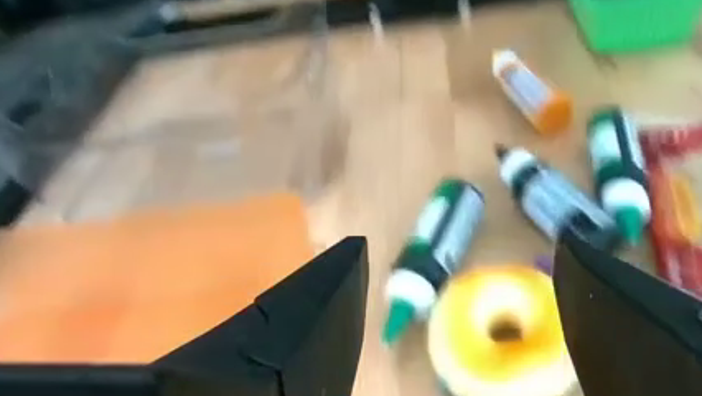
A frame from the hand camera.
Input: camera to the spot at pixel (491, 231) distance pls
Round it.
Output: 36 centimetres
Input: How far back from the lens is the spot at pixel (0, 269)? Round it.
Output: 38 centimetres
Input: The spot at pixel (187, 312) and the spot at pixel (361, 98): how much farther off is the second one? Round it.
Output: 16 centimetres
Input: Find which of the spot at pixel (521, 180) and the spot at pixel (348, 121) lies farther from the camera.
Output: the spot at pixel (348, 121)
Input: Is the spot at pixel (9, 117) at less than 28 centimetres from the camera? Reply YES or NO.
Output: NO
